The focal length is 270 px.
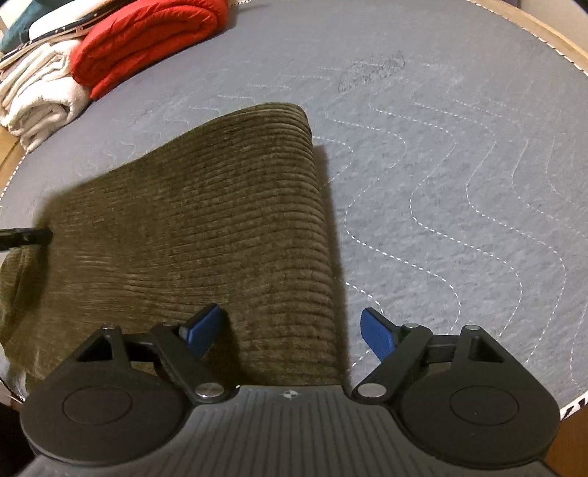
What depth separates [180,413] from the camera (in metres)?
0.046

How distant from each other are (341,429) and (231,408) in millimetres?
23

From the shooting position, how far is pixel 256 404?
0.171 feet

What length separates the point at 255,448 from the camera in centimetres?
3.8

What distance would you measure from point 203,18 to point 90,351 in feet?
2.864

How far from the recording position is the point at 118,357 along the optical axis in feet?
0.204

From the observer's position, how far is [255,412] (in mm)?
49

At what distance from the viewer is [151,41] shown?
584 mm

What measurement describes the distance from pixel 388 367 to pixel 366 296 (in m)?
0.139

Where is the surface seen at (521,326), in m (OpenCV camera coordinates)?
(0.180, 0.062, 0.152)

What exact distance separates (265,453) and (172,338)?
0.183 ft

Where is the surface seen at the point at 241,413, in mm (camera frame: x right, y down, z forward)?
(-10, 34, 48)

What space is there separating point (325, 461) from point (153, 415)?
0.035 metres

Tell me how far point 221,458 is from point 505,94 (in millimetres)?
508

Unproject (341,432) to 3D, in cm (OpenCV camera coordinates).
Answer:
(0.9, 3.5, 4.3)

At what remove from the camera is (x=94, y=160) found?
19.31 inches

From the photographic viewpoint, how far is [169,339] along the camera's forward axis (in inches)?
3.14

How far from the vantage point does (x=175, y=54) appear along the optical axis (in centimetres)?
68.4
